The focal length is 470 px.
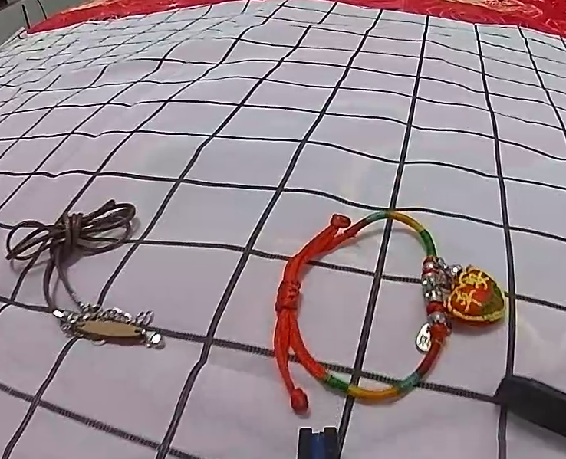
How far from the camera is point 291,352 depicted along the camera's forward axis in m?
0.14

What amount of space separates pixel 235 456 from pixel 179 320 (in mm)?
52

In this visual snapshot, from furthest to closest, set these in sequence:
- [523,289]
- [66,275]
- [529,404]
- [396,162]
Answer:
[396,162] > [66,275] > [523,289] > [529,404]

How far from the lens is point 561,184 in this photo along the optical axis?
0.20m

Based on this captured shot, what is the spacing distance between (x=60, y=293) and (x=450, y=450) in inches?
5.74

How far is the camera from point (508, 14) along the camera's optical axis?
0.49 metres

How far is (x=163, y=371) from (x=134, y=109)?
194 mm

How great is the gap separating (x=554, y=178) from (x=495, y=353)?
0.12 metres

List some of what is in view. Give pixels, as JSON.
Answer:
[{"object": "brown cord necklace", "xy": [72, 230]}]

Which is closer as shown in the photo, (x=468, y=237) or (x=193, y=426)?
(x=193, y=426)

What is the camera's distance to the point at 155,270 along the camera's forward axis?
17.0 centimetres

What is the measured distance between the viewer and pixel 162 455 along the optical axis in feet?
0.38

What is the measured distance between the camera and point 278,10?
1.443 ft

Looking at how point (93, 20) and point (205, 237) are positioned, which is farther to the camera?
point (93, 20)

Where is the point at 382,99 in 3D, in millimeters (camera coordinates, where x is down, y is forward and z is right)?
(-79, 269, 57)

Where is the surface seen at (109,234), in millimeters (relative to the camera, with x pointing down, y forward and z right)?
(0, 188, -72)

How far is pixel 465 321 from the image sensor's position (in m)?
0.14

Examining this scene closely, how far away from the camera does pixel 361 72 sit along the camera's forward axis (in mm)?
306
